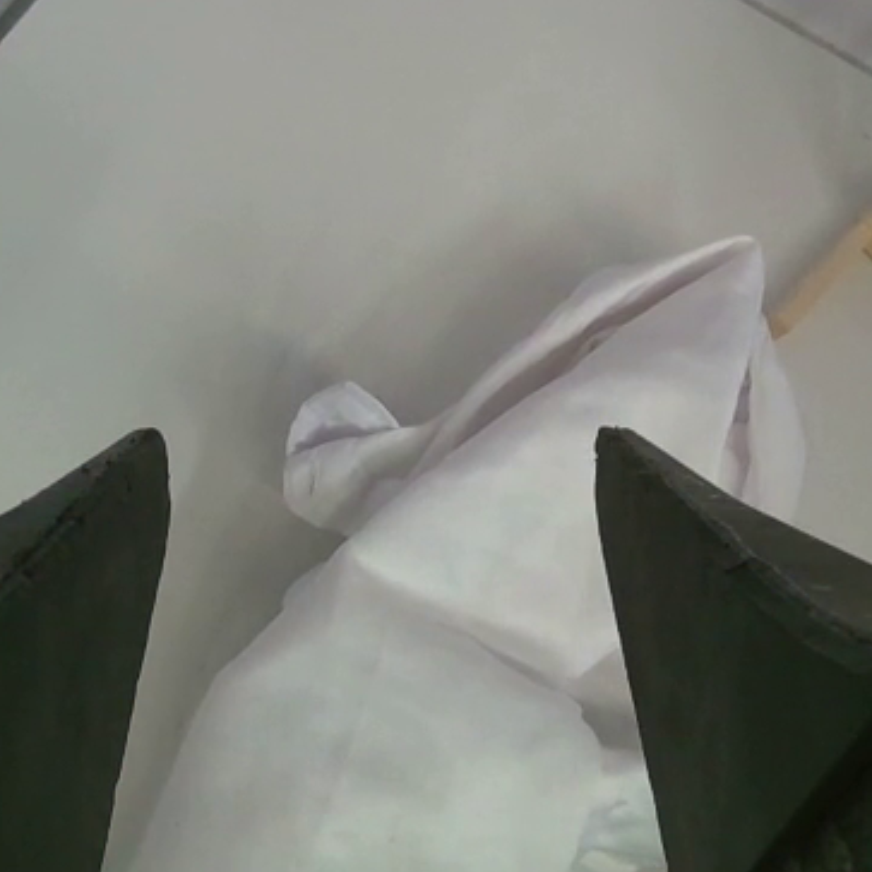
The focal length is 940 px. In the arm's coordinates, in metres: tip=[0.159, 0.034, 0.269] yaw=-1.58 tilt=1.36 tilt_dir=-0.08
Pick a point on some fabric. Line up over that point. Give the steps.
Fabric: at (421, 741)
Where the gripper would land: (183, 668)
Error right in the picture ~ 0.077 m
Error up in the picture ~ -0.030 m
Picture right, in the arm's axes = (cos(yaw), sin(yaw)) = (cos(-1.58), sin(-1.58)) = (-0.009, -1.000)
Picture up, in the arm's axes = (-sin(yaw), cos(yaw)) = (1.000, -0.009)
Move = error right * picture right + error up * picture up = 0.077 * (-0.009, -1.000) + (-0.030) * (1.000, -0.009) = (-0.031, -0.077) m
Goal = tip + move = (0.159, 0.034) + (-0.031, -0.077) = (0.128, -0.043) m
Length of the move = sqrt((-0.031)**2 + (-0.077)**2) = 0.083 m
Lined up before moving (within 0.02 m)? 0.083 >= 0.02, so no
